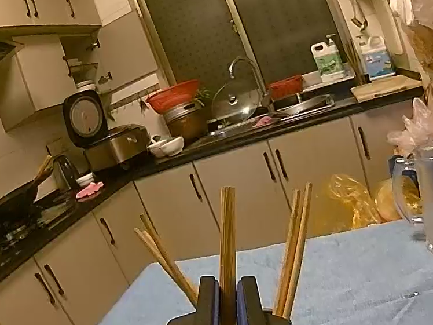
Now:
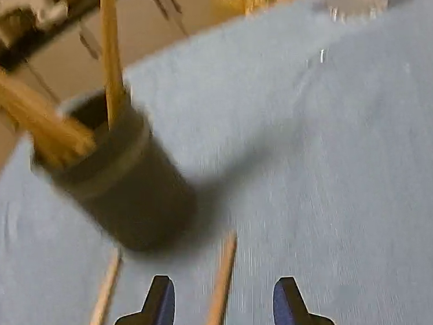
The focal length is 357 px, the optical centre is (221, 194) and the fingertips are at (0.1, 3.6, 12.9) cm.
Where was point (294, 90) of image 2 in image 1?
[391, 321]
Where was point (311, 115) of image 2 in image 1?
out of view
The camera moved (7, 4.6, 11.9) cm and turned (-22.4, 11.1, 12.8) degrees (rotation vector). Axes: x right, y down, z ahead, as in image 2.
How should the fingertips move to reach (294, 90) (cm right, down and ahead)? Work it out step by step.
Same point in image 1: (391, 321)
Lens distortion: too large to triangulate
Depth by eye ≈ 31.0 cm
Right of the camera ≈ 6.6 cm
Down from the camera ≈ -9.4 cm
From the fingertips = (right, down, depth) - fingertips = (6.6, -9.4, 31.0) - (0.1, 3.6, 12.9) = (6.5, -13.0, 18.1) cm
Would closing now pinch that exact spot? no
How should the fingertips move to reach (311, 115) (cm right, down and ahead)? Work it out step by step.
Same point in image 1: out of view, so can't triangulate
Depth by eye ≈ 27.8 cm
Right of the camera ≈ 7.3 cm
Down from the camera ≈ -6.4 cm
From the fingertips = (right, down, depth) - fingertips = (7.3, -6.4, 27.8) - (0.1, 3.6, 12.9) = (7.2, -10.0, 14.9) cm
Would closing now pinch that exact spot? no
